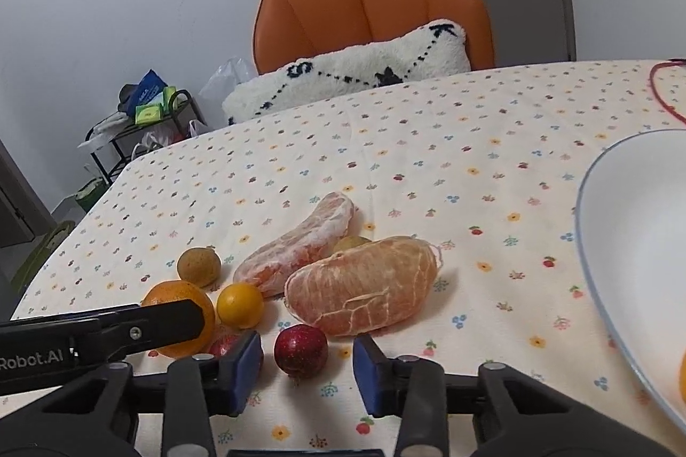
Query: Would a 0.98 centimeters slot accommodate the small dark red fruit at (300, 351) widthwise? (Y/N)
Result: N
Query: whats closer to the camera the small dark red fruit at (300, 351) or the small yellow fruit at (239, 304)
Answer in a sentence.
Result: The small dark red fruit is closest.
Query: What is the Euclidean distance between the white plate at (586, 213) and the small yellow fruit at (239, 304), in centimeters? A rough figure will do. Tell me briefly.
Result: roughly 17 centimeters
